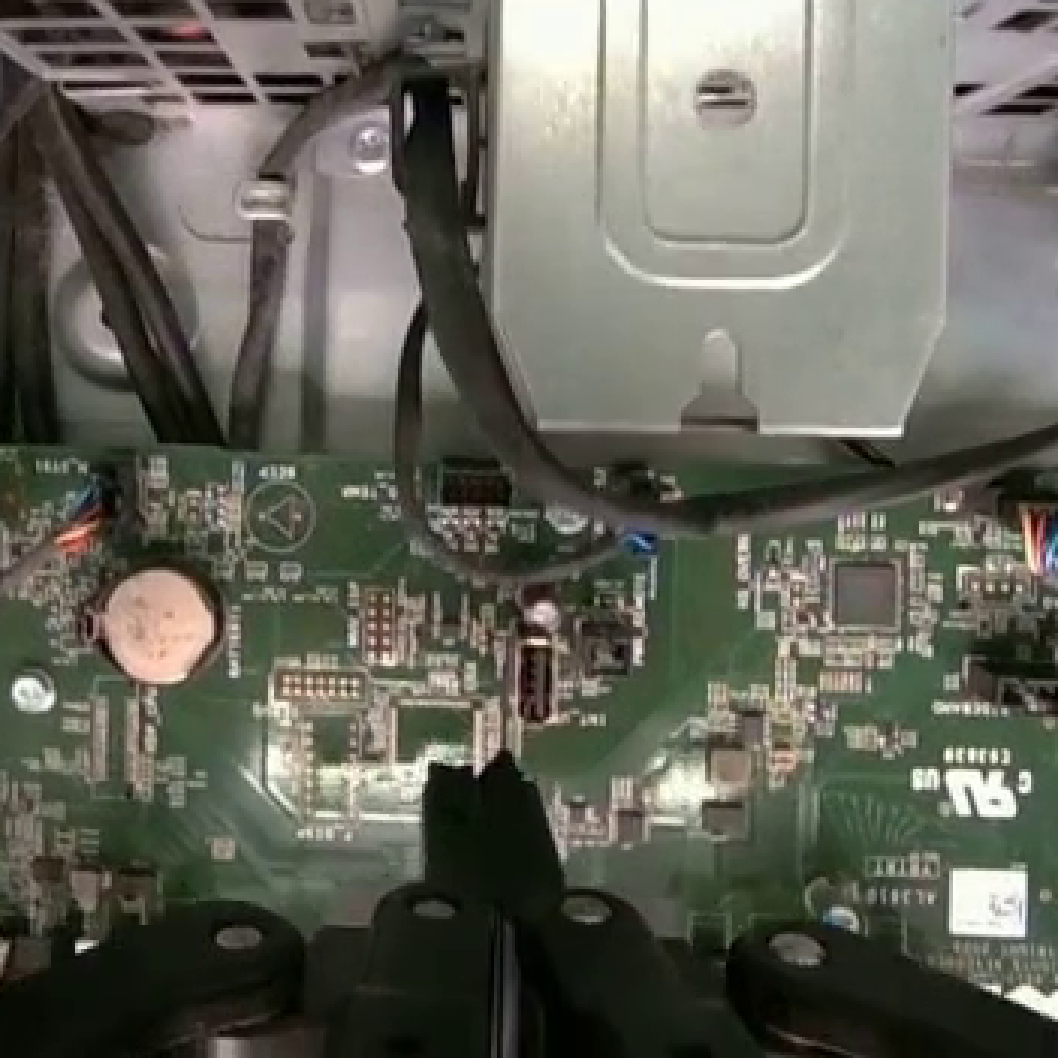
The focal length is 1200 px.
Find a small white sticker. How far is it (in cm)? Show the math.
Position in the image: (987, 896)
Edges: (950, 904), (1026, 904)
Size in pixels = 1026 − 950 = 76 px
True size ≈ 1.3 cm
Depth = focal length × true size ÷ size in pixels = 1200 × 1.3 ÷ 76 = 20.5 cm
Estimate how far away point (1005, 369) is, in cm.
22.0
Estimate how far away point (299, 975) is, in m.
0.106
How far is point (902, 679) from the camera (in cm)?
20.8
